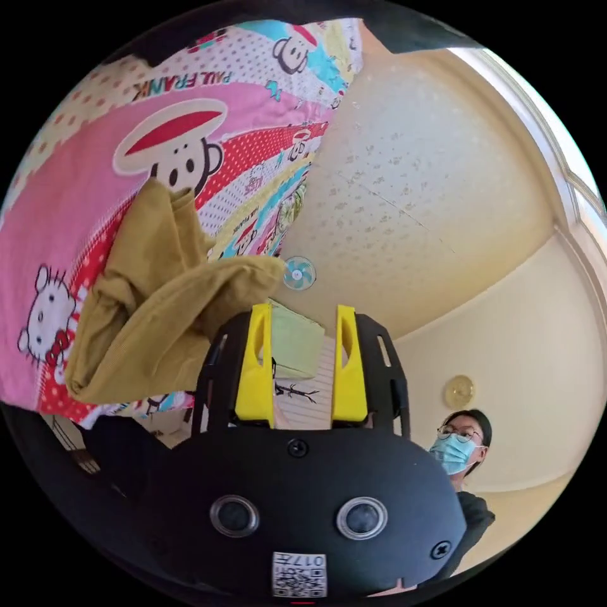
**Question:** Report the depth value at the small fan at (x=298, y=274).
(A) 0.87 m
(B) 1.81 m
(C) 0.42 m
(D) 3.76 m
**Answer:** B

**Question:** Report the depth value at the patterned ceiling at (x=430, y=190).
(A) 0.54 m
(B) 0.76 m
(C) 1.50 m
(D) 1.06 m
**Answer:** D

**Question:** Report the depth value at the point at (x=424, y=225).
(A) 1.33 m
(B) 0.71 m
**Answer:** A

**Question:** Need to know the nearer one: the point at (x=300, y=331) or the point at (x=286, y=257).
(A) the point at (x=286, y=257)
(B) the point at (x=300, y=331)
**Answer:** A

**Question:** Find which of the point at (x=404, y=183) and the point at (x=425, y=289) lies farther from the camera.
(A) the point at (x=404, y=183)
(B) the point at (x=425, y=289)
**Answer:** B

